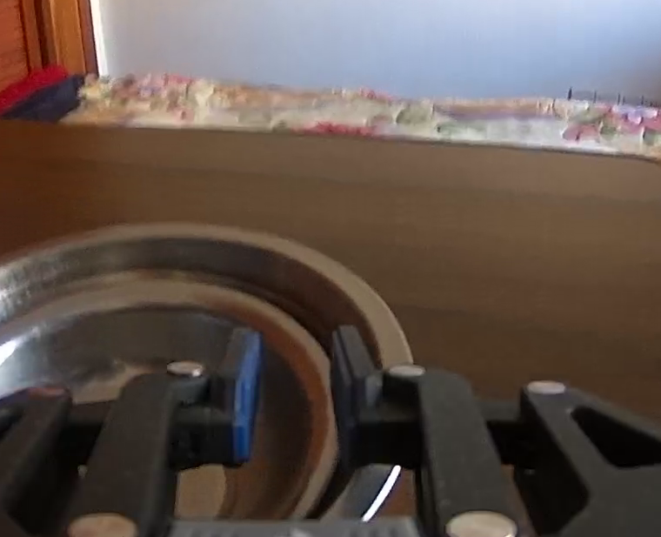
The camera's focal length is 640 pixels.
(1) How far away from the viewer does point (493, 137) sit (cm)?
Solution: 122.6 cm
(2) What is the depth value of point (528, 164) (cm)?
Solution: 43.1 cm
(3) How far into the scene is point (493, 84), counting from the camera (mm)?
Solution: 2038 mm
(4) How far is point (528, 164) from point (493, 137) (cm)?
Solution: 83.7 cm
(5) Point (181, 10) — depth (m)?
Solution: 2.177 m
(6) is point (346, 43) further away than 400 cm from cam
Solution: no
